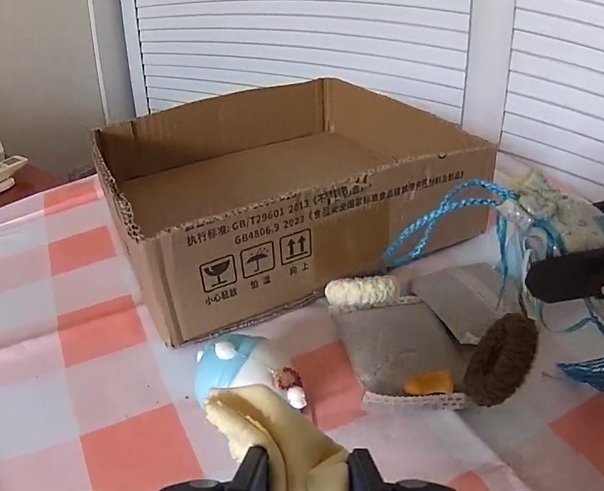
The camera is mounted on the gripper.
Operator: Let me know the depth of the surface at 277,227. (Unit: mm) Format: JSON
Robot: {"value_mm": 287}
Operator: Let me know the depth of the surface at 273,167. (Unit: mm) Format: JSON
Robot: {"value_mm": 482}
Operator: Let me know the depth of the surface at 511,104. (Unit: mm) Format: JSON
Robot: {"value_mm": 545}
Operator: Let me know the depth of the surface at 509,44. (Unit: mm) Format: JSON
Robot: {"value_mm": 513}
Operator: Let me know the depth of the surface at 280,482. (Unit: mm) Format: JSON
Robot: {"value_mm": 128}
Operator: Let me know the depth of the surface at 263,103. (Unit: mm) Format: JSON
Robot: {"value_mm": 510}
